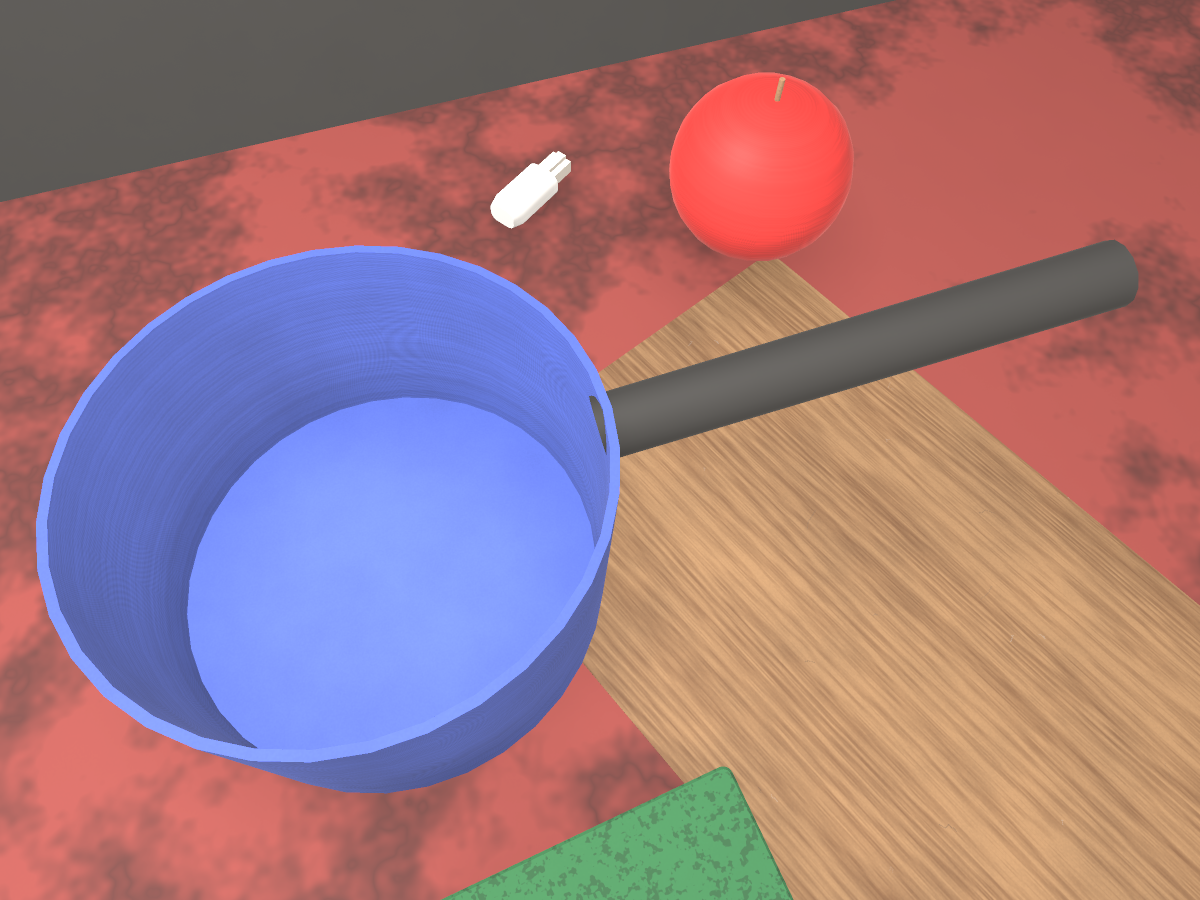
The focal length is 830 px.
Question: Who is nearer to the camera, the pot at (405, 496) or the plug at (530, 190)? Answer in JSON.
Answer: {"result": "pot"}

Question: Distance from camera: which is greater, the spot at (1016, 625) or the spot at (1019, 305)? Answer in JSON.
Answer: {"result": "spot at (1016, 625)"}

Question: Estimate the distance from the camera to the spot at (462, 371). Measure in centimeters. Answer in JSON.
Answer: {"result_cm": 34.4}

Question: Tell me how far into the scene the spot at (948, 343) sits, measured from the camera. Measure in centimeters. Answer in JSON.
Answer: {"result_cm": 25.9}

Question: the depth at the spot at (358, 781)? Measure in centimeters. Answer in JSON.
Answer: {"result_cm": 25.5}

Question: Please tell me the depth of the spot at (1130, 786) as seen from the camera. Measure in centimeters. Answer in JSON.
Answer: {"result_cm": 30.2}

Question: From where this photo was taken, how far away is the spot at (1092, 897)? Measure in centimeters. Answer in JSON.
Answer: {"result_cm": 28.5}

